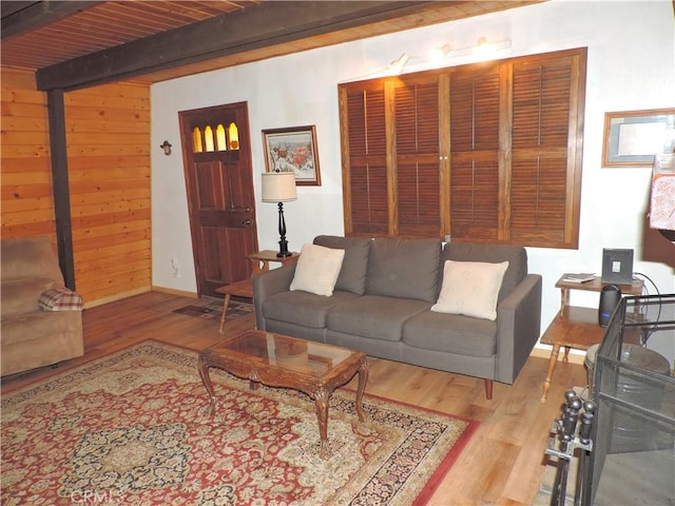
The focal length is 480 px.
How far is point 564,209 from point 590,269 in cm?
45

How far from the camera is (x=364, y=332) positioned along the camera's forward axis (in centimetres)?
327

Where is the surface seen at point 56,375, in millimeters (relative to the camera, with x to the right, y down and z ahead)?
(-2063, 902, 3512)

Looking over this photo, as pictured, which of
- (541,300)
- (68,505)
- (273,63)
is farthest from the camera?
(273,63)

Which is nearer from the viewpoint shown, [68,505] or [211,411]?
[68,505]

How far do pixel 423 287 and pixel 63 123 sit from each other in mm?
3810

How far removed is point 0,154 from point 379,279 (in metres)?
3.64

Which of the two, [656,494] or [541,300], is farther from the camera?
[541,300]

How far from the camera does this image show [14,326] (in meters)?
3.44

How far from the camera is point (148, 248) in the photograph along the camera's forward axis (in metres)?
5.86

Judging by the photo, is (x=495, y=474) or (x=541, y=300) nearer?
(x=495, y=474)

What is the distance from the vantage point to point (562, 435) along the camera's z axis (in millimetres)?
1315

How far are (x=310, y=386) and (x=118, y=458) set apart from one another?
1.08m

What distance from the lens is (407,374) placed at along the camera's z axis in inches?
131

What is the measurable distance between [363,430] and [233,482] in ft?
2.44

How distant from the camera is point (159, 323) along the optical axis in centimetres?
468

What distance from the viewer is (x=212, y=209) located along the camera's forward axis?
17.2 feet

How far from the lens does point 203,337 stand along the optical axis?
13.8ft

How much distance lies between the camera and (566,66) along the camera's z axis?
3.13 m

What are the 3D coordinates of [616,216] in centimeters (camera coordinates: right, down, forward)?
(184, -24, 315)

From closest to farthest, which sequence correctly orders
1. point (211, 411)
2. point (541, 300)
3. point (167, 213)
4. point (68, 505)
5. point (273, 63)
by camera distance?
point (68, 505) → point (211, 411) → point (541, 300) → point (273, 63) → point (167, 213)

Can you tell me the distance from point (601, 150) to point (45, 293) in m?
4.16

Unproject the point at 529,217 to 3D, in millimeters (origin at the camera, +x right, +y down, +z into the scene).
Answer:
(1374, -252, 3416)
